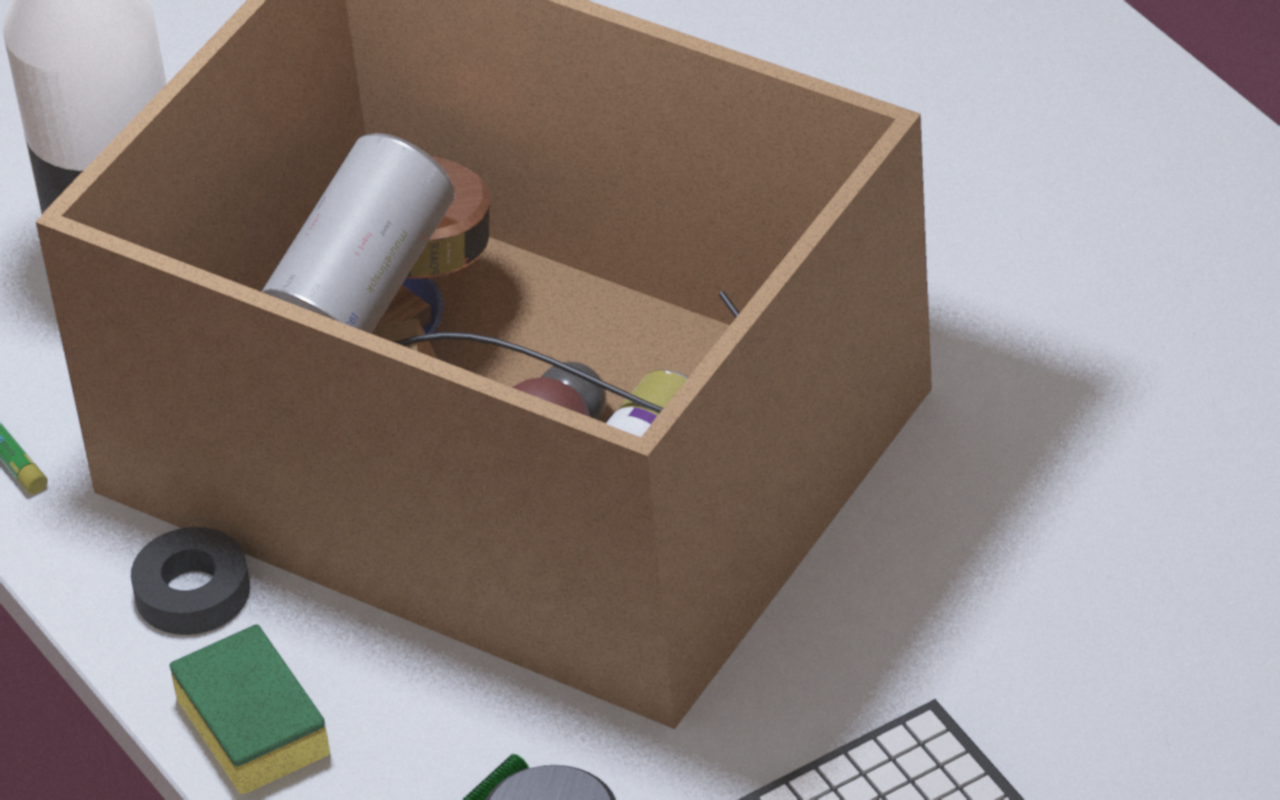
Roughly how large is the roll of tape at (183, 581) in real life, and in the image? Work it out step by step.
Physical size ~ 6.7 cm
Edge pixels: (133, 592), (247, 569)
Size in the image = sqrt((247 - 133)**2 + (592 - 569)**2) = 116 px
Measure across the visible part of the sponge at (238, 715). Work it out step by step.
Physical size ~ 6.2 cm
Edge pixels: (203, 739), (295, 677)
Size in the image = sqrt((295 - 203)**2 + (739 - 677)**2) = 111 px
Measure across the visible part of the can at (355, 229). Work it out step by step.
Physical size ~ 6.6 cm
Edge pixels: (316, 205), (413, 265)
Size in the image = sqrt((413 - 316)**2 + (265 - 205)**2) = 114 px
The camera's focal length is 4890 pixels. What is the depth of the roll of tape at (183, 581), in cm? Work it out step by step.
Depth = focal length * physical size / size in the image = 4890 * 6.7 / 116 = 282.4 cm
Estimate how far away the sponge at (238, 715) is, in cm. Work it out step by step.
Depth = focal length * physical size / size in the image = 4890 * 6.2 / 111 = 273.1 cm
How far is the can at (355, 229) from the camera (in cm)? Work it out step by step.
Depth = focal length * physical size / size in the image = 4890 * 6.6 / 114 = 283.1 cm
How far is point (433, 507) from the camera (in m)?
2.709
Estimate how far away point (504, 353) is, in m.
2.942
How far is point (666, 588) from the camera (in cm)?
265.1
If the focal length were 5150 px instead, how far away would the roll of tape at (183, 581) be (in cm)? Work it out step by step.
Depth = focal length * physical size / size in the image = 5150 * 6.7 / 116 = 297.5 cm
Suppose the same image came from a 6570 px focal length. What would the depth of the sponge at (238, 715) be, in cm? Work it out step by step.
Depth = focal length * physical size / size in the image = 6570 * 6.2 / 111 = 367.0 cm
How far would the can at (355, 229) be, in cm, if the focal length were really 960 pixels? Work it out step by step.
Depth = focal length * physical size / size in the image = 960 * 6.6 / 114 = 55.6 cm
